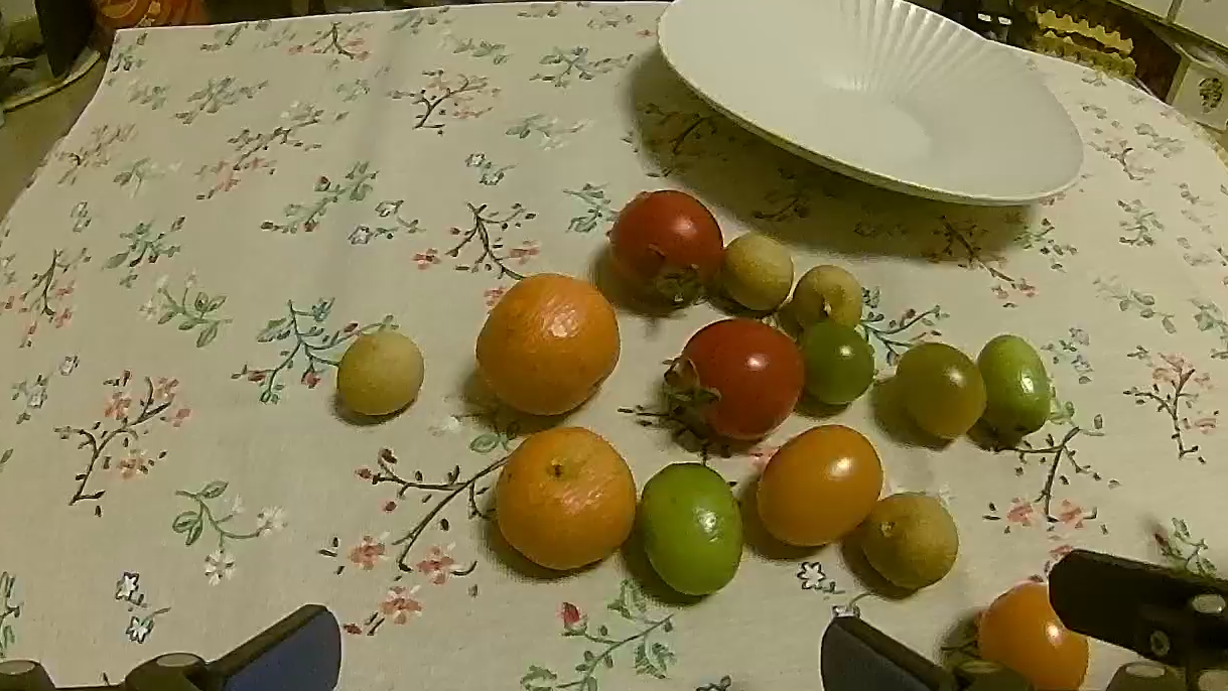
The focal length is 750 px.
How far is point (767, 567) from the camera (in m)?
0.205
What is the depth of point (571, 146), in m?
0.309
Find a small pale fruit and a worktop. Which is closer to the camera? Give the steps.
Small pale fruit: pixel (380, 374), depth ≈ 21.7 cm
Worktop: pixel (201, 321), depth ≈ 25.1 cm
Depths: 21.7 < 25.1
Closer to the camera: small pale fruit
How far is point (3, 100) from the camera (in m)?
1.003
